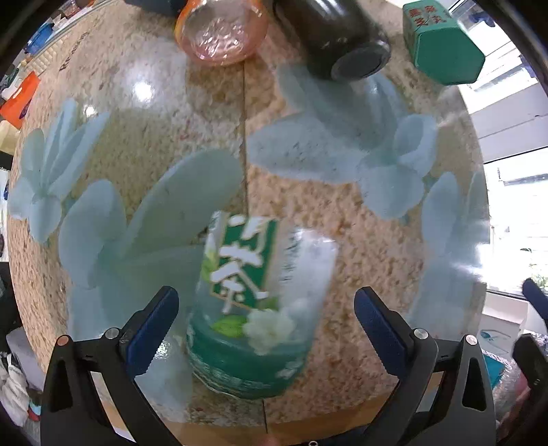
Which is more close to camera, the surface at [284, 367] or the surface at [343, 80]?
Answer: surface at [284, 367]
the camera and the surface at [180, 277] more than 20 cm apart?
Answer: No
From where the camera is, is the surface at [432, 227] the more distant one compared to the surface at [166, 389]?
Answer: Yes
The table at [154, 144] — depth? Measure in centimeters.
Answer: 12.4
How far is the table at [154, 144] to the surface at [182, 284]? Measure in centimeters.
Answer: 9.9
How much distance separates the camera from the surface at [325, 89]? Measure in centimeters.
Answer: 13.9
Checking: how far is the surface at [182, 284] from my camera right now? Measure in centimeters.
Answer: 12.7
